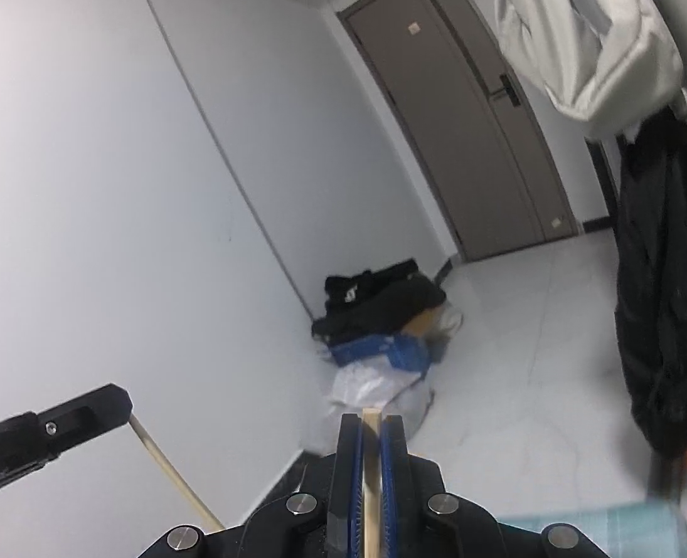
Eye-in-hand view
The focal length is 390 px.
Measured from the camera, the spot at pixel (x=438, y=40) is 203.8 centimeters away.
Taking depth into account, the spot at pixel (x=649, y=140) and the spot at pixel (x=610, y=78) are 10.6 centimeters apart.
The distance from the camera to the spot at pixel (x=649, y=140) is 30.7 centimeters.
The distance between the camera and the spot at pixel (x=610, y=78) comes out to 25.9 centimeters.
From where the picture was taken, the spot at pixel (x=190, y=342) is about 112.9 centimeters away.
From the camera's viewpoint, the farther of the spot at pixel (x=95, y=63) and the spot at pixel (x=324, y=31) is the spot at pixel (x=324, y=31).
